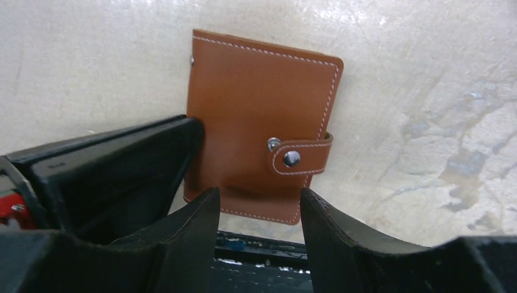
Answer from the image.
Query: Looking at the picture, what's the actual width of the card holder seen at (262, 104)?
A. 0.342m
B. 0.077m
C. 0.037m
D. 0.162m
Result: B
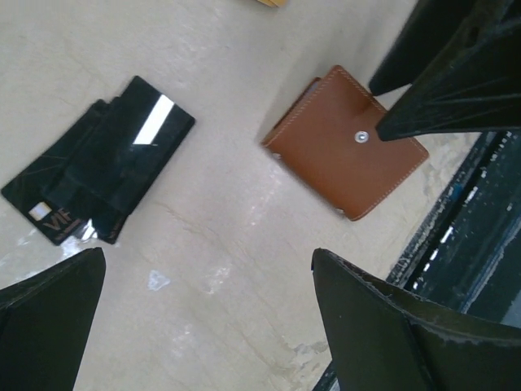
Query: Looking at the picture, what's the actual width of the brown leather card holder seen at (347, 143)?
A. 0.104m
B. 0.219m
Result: A
